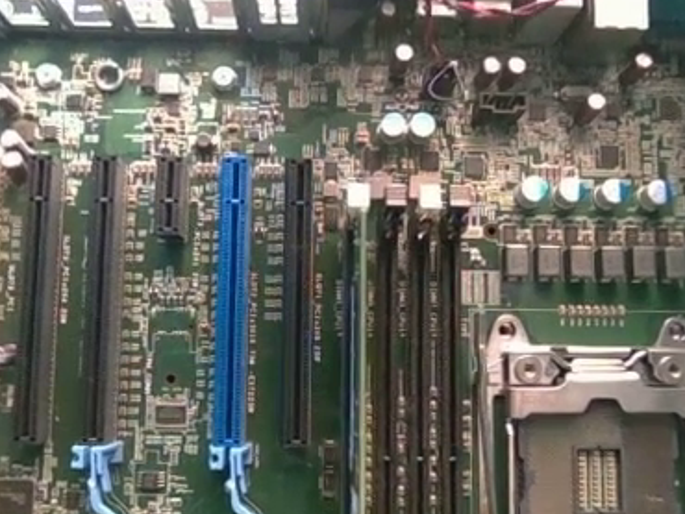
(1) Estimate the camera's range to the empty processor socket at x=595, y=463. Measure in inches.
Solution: About 9.1 in
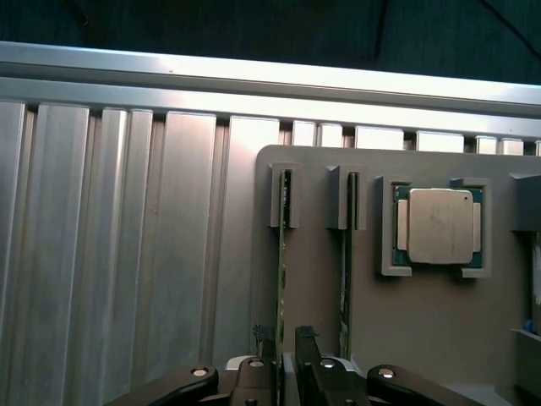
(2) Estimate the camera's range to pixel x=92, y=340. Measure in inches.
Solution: About 7.9 in
